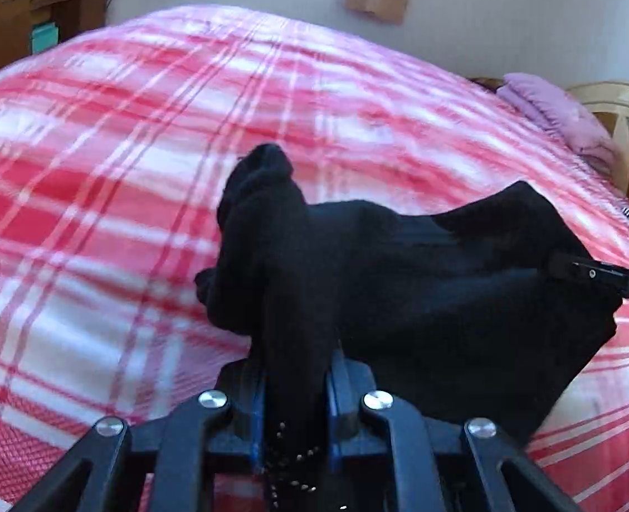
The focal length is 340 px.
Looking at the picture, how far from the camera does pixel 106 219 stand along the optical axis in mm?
169

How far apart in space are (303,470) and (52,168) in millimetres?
232

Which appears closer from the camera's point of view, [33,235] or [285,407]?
[285,407]

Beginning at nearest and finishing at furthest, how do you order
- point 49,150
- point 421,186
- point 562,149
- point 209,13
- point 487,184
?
point 49,150 → point 421,186 → point 487,184 → point 209,13 → point 562,149

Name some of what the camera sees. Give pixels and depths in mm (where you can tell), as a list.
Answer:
- black pants (417,269)
- plaid bed (54,201): 159 mm

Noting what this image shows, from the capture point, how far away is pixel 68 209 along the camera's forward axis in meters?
0.161

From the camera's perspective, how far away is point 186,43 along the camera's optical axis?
1.473ft

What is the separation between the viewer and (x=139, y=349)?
0.130m

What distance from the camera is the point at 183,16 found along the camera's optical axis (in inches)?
28.54

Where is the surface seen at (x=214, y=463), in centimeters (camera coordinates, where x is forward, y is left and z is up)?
(6.4, 2.2, -4.7)

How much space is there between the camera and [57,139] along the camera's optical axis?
0.644 feet

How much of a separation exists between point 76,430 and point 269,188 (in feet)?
0.393

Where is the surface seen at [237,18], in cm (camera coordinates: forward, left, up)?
(84.7, 22.9, 73.5)

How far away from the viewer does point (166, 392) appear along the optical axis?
12.3 centimetres

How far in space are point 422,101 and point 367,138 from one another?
0.340 m

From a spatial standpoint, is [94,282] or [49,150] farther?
[49,150]

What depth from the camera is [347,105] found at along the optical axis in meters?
0.438

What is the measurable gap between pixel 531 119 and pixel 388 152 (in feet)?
4.034
